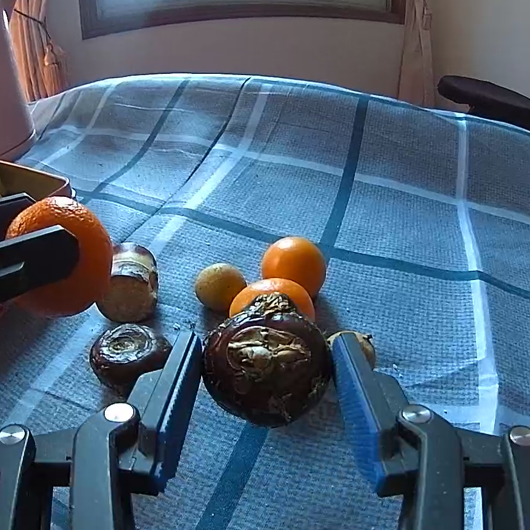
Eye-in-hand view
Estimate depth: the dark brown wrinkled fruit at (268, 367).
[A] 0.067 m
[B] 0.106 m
B

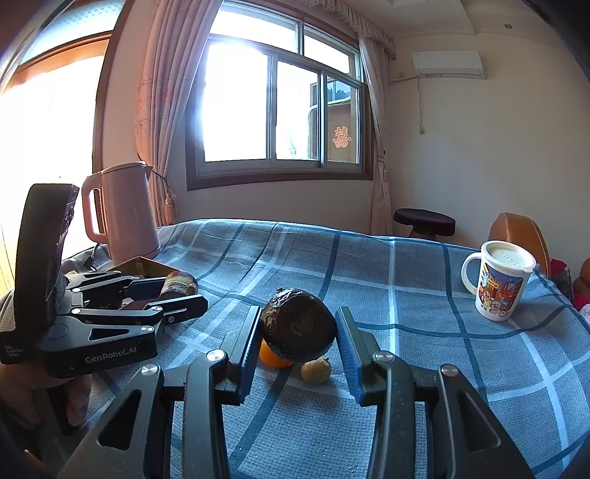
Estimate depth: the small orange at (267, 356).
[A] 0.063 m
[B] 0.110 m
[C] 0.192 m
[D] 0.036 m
C

